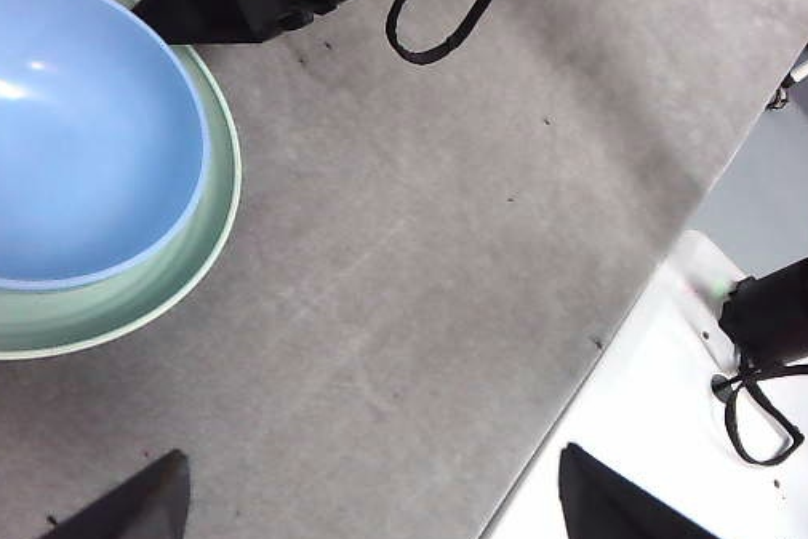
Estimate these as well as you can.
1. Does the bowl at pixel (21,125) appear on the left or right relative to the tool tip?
left
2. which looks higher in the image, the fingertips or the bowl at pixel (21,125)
the bowl at pixel (21,125)
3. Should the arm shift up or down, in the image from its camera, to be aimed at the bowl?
up
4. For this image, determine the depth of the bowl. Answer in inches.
12.7
